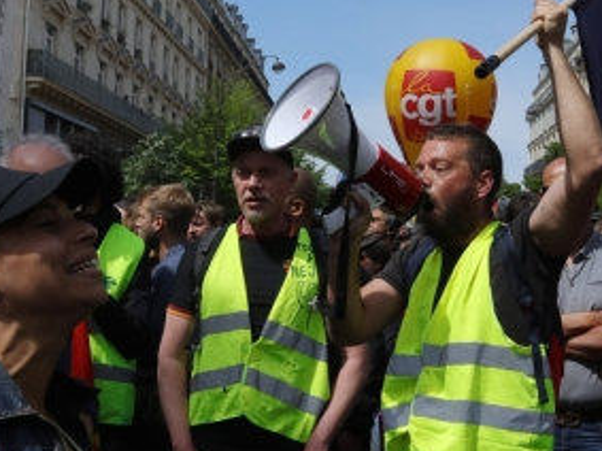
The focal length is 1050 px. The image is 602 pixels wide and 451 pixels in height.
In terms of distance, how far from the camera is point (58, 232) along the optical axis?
6.09ft

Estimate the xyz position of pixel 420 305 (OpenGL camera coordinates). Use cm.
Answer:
(34, -23, -294)

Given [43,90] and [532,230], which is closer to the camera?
[532,230]

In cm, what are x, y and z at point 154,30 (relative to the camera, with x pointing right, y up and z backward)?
(-656, 874, -4760)

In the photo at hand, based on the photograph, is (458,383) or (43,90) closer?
(458,383)

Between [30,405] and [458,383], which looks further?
[458,383]

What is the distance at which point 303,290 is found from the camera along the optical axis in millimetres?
3645

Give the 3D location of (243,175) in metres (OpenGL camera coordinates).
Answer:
(-0.20, 0.17, -3.64)

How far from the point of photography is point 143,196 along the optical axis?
19.8 feet

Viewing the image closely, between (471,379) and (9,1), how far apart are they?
108ft

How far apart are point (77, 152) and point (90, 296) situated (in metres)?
2.63

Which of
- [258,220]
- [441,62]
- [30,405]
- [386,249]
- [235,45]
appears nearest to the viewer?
[30,405]

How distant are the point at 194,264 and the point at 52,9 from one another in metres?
33.2

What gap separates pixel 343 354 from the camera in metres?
3.88

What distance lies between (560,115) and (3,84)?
106 feet

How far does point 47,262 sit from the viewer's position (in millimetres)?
1814

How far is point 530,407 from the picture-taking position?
2639 millimetres

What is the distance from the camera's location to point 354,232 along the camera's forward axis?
2.92 meters

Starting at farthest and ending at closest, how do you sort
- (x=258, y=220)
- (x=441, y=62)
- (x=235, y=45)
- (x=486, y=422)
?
(x=235, y=45) → (x=441, y=62) → (x=258, y=220) → (x=486, y=422)

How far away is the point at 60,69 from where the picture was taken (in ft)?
115

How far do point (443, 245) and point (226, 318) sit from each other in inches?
38.6

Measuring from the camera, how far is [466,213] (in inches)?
113

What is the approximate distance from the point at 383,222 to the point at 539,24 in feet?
16.9
